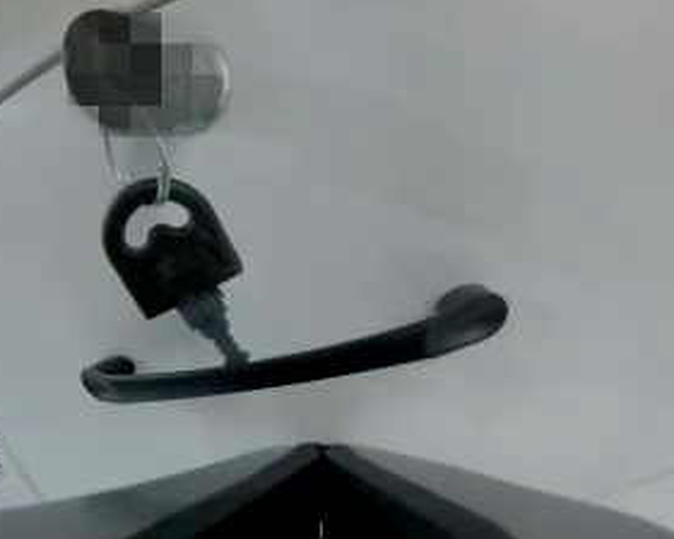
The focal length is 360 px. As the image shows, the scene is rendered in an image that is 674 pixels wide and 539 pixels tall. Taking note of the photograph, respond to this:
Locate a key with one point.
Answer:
[169,256]

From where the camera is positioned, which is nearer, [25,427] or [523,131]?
[523,131]

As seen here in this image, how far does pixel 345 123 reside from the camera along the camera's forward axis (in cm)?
7.9

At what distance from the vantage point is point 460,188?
0.266 feet

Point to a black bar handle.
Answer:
(299, 366)

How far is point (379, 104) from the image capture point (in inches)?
3.05

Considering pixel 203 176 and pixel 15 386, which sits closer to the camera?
pixel 203 176

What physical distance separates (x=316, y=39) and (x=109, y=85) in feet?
0.157

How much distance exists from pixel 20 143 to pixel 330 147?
9.6 centimetres

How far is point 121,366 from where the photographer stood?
10.0 centimetres

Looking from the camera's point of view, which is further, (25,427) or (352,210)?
(25,427)

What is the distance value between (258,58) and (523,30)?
2.40 inches

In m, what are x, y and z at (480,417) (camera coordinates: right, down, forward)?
(0.042, 0.043, 0.098)

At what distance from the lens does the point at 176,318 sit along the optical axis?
9.6 centimetres

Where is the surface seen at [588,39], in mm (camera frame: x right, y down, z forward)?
(60, -54, 68)

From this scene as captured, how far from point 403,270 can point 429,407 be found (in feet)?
0.137

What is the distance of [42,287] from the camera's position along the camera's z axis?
97 mm

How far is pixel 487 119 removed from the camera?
0.076m

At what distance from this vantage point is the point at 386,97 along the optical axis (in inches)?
3.02
